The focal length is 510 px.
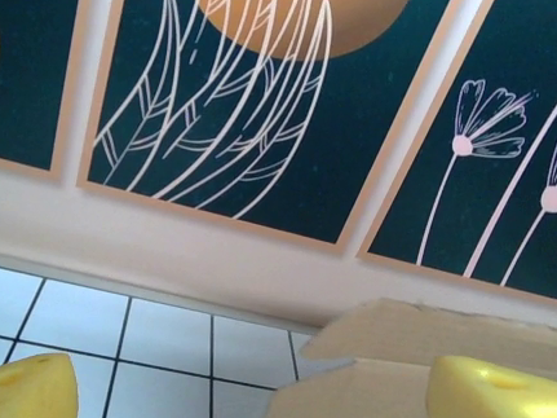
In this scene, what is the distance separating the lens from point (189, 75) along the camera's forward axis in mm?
521

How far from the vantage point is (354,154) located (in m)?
0.586

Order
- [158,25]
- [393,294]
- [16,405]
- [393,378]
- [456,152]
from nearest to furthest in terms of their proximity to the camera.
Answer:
[16,405]
[393,378]
[158,25]
[456,152]
[393,294]

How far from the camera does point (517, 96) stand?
0.572m

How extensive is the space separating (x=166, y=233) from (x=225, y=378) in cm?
18.1

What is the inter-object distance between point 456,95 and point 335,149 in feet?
0.467

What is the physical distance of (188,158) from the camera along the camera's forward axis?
565 mm

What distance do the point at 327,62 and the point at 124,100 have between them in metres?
0.216

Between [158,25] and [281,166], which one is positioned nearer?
[158,25]

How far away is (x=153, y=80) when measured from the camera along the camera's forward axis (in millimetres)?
519

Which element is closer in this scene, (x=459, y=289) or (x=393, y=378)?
(x=393, y=378)

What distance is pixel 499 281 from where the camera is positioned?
69.9 centimetres

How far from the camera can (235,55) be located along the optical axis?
51.6 cm

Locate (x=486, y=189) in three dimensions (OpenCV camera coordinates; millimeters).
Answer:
(248, -24, 627)

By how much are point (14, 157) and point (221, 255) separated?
263mm

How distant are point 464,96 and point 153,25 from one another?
33.9cm

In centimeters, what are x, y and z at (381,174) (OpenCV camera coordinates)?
(11.9, -4.1, 60.2)

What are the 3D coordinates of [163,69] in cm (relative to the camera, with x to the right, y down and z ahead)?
(-11.8, -14.4, 51.5)

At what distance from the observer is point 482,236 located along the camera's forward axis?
660mm

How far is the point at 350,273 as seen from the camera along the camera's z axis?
0.666m

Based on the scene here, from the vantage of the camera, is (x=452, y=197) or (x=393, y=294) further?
(x=393, y=294)

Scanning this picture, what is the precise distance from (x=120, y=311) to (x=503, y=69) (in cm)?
49.5

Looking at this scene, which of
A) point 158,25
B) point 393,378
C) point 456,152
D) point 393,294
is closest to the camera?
point 393,378
